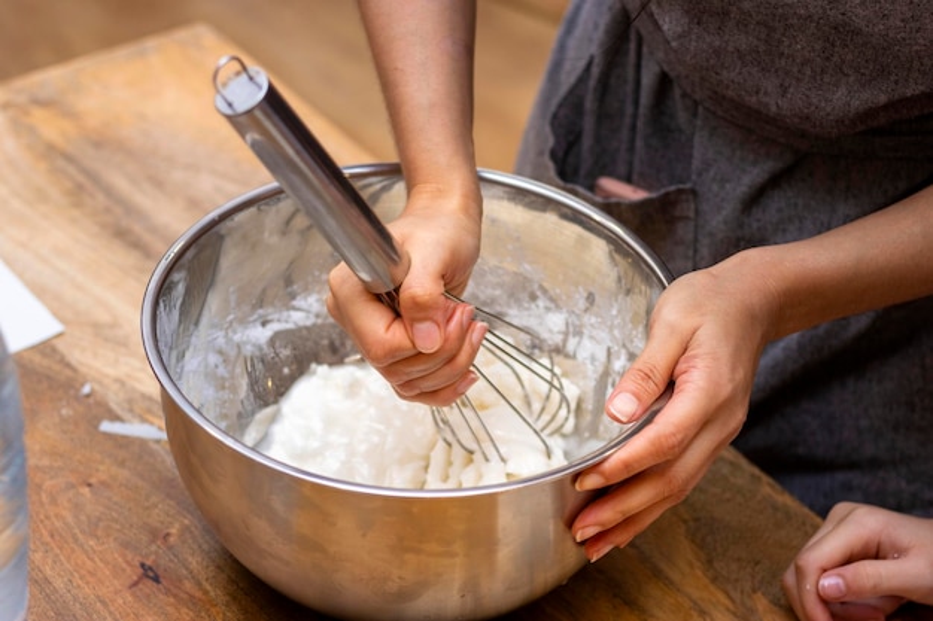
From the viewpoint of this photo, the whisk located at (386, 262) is 83.1 cm away.
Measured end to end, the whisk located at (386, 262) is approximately 25.2 cm.
